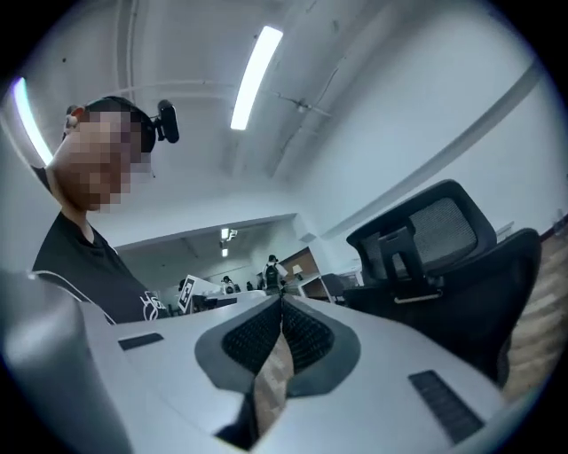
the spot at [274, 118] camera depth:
1.8 m
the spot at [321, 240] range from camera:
2.6 m
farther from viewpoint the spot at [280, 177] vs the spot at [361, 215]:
the spot at [280, 177]
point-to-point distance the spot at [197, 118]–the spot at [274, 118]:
1.2 m
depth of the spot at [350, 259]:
2.2 m
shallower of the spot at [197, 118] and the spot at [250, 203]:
the spot at [197, 118]
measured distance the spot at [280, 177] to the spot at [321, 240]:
1.7 m
